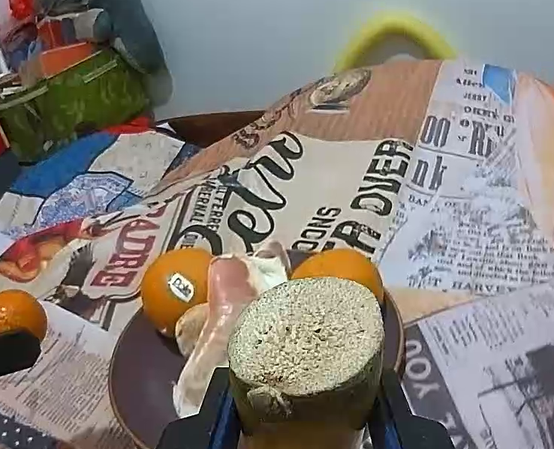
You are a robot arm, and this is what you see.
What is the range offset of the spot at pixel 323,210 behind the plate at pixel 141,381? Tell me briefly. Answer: Just about 156 millimetres.
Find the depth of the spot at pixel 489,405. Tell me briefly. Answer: 229 millimetres, roughly.
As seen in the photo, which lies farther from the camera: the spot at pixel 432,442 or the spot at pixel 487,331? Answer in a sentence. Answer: I'd go with the spot at pixel 487,331.
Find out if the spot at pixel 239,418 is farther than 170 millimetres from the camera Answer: No
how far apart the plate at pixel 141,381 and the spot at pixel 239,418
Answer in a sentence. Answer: They're about 212 millimetres apart.
